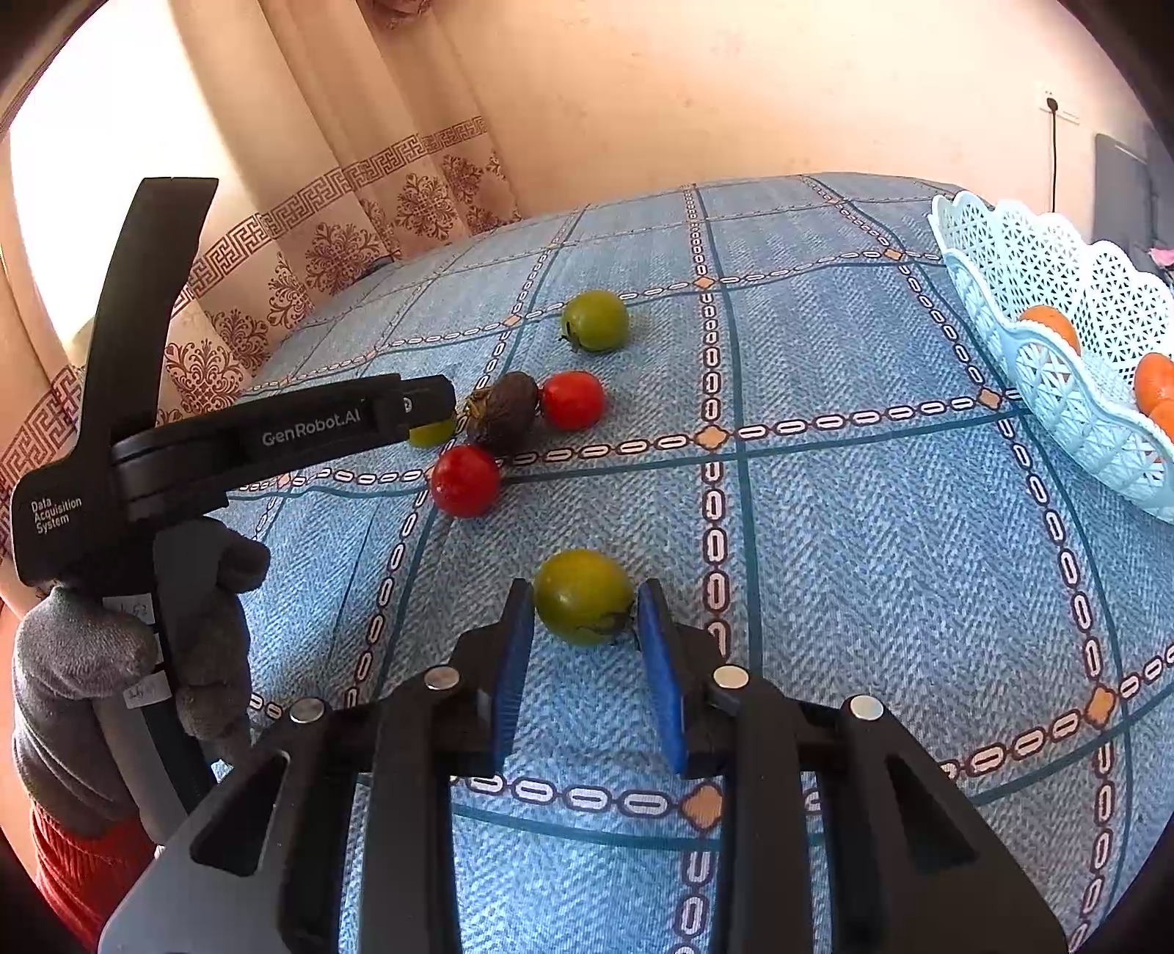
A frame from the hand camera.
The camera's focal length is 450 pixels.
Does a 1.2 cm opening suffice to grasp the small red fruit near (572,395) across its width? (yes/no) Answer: No.
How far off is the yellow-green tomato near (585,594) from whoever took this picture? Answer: Looks like 12 cm.
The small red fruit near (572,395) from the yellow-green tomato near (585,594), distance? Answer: It comes to 9 cm.
